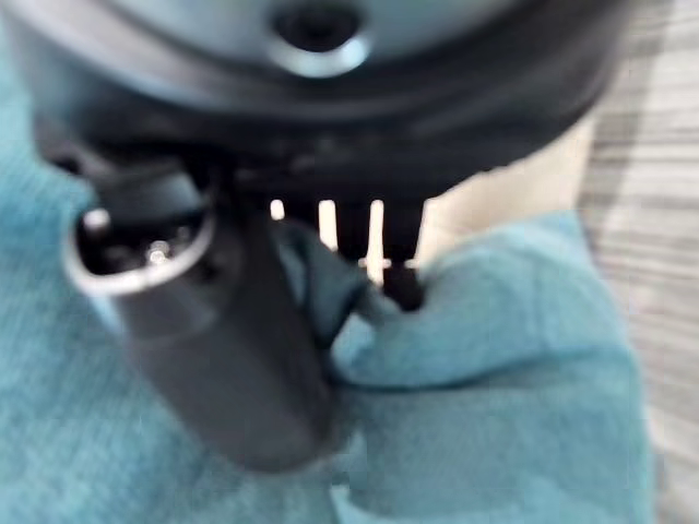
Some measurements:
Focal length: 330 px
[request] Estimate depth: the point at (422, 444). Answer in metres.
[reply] ~0.099 m
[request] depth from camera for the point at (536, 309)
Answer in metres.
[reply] ~0.111 m
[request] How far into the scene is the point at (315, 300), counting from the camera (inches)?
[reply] ~3.8 in
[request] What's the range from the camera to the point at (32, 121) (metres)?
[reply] ~0.063 m
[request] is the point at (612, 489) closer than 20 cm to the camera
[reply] Yes
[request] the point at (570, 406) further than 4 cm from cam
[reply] Yes
